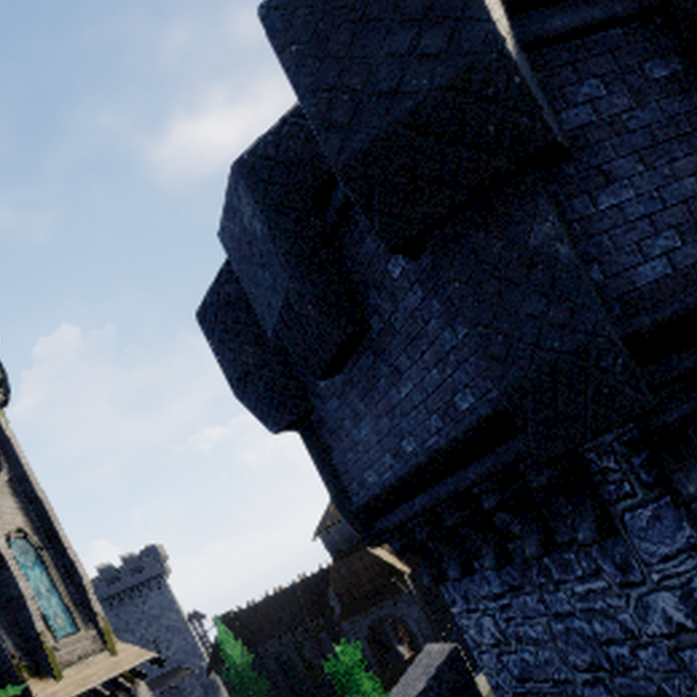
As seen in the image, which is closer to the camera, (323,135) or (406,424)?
(323,135)

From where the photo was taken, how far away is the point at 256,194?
27.0ft

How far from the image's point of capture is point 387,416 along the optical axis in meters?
8.54

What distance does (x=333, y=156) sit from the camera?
627 cm

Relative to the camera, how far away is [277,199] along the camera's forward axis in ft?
27.1

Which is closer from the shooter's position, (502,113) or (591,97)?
(502,113)

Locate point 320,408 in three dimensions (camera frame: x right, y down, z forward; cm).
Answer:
(-30, 76, 1034)

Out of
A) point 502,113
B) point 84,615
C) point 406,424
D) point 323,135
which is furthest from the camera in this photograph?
point 84,615

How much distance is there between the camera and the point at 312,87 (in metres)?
6.34

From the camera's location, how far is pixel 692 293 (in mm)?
6163

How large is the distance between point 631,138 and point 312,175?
120 inches

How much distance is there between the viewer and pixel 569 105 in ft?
21.2

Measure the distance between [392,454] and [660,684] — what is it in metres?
3.52

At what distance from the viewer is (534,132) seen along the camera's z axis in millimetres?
5852

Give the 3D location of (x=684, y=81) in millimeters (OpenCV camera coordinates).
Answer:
(2551, -1933, 6808)

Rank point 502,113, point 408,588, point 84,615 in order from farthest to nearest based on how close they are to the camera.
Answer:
point 408,588 → point 84,615 → point 502,113

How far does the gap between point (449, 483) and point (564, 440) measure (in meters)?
2.11

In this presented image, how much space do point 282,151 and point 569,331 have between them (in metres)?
3.64

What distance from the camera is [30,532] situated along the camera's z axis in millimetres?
29952

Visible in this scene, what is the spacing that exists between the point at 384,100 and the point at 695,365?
9.16 ft

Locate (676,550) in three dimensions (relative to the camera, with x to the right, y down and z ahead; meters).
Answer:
(2.46, 1.49, 6.04)

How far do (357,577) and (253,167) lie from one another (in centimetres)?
5704
